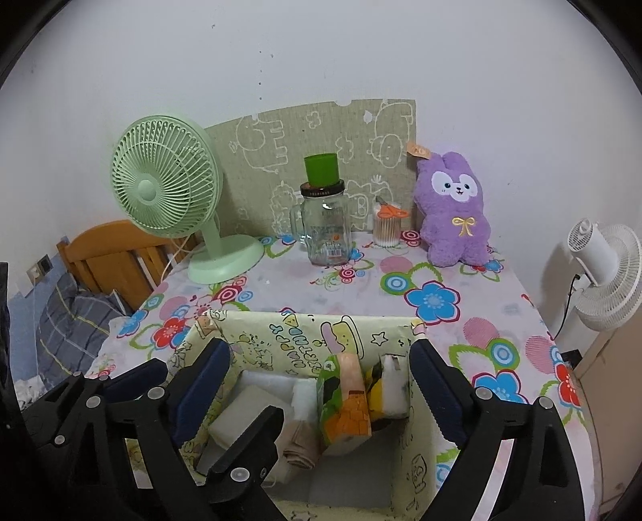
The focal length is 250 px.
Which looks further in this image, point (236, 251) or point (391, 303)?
point (236, 251)

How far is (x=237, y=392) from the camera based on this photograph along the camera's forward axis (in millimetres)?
235

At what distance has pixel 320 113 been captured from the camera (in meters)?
0.410

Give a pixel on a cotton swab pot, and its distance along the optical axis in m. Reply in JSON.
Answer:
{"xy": [387, 227], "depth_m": 0.442}

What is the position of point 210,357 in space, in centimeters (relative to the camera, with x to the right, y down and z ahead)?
(-4.6, 3.5, 9.4)

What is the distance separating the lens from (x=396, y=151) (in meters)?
0.432

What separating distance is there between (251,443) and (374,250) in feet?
1.376

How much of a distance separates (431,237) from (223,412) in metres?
0.396

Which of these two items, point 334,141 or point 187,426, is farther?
point 334,141

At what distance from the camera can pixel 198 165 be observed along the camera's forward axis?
29.5 centimetres

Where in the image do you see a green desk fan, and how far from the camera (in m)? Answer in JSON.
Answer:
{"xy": [169, 180], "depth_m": 0.289}

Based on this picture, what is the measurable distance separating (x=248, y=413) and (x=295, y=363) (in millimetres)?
67

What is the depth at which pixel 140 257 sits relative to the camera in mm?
670

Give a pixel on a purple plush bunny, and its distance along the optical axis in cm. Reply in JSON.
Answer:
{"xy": [456, 213], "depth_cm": 35.9}

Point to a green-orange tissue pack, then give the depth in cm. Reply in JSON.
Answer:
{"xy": [345, 405], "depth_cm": 14.9}

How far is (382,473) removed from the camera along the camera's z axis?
0.153 metres

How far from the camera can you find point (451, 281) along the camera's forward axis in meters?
0.355

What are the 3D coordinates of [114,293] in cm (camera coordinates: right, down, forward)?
(-83.3, 7.7, 75.1)

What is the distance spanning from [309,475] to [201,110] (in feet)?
2.123

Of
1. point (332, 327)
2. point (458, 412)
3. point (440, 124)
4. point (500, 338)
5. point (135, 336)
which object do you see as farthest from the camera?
point (440, 124)

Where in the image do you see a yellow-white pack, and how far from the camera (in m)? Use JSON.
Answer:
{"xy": [387, 387], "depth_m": 0.150}

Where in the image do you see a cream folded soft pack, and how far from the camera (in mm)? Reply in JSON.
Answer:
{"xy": [237, 417], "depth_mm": 190}

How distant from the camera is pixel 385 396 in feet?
0.477
